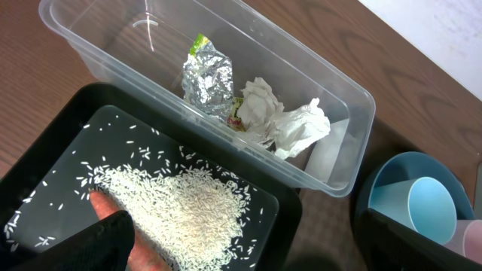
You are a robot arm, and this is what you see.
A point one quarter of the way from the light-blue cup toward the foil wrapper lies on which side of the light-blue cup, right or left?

Left

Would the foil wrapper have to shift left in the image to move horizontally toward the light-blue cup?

No

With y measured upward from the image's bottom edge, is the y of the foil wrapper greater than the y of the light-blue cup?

Yes

